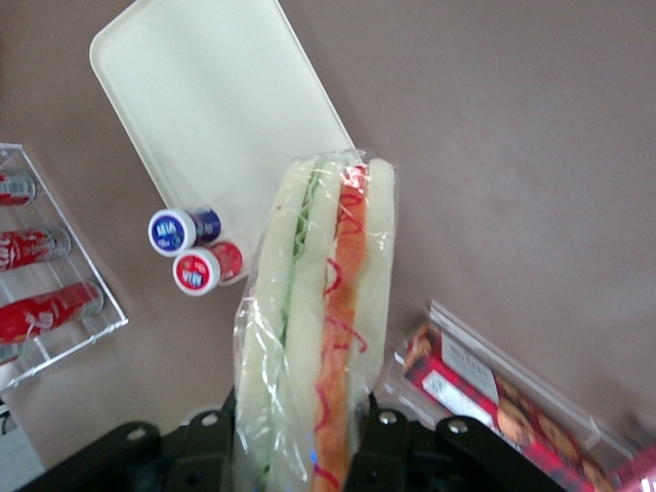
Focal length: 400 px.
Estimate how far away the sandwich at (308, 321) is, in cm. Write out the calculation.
True size ≈ 5.3 cm
Opposite edges: (237, 315), (386, 328)
Apparent size = √((386 − 237)² + (328 − 315)²) = 150 px
Distance = focal length × true size ÷ apparent size = 400 × 5.3 ÷ 150 = 14.1 cm
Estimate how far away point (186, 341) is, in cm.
58.7
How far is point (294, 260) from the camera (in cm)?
14.7
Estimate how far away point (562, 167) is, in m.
0.436
